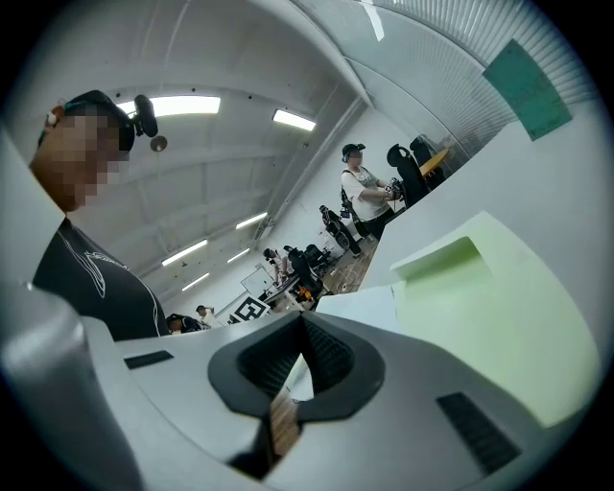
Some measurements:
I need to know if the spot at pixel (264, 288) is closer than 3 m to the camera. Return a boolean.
False
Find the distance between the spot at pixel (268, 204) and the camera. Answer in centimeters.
585.1 cm.
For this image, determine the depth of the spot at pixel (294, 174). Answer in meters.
4.656 m.
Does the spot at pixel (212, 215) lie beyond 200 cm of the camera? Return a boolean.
True
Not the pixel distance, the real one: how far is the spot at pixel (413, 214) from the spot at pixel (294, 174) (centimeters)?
464.4 cm.
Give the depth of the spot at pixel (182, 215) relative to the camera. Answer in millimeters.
3258 mm.
